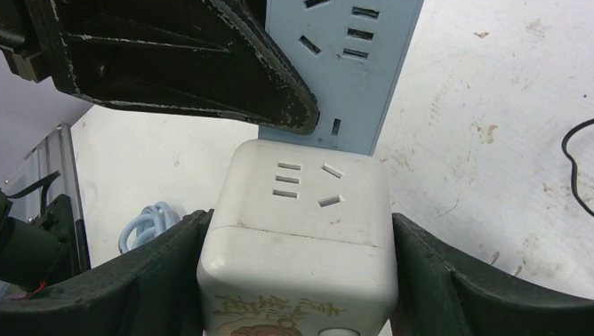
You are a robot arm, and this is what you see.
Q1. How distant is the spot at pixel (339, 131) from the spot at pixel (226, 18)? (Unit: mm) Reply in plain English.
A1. My estimate is 52mm.

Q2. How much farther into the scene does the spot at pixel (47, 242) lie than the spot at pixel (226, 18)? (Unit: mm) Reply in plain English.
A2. Approximately 310mm.

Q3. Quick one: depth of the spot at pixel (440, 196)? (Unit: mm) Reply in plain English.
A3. Close to 256mm.

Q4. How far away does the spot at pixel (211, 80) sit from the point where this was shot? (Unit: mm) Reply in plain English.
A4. The camera is 127mm from the spot at pixel (211, 80).

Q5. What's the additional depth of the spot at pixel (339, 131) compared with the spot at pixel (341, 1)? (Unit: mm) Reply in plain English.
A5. Around 26mm deeper.

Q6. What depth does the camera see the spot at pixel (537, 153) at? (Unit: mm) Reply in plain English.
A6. Estimated at 238mm.

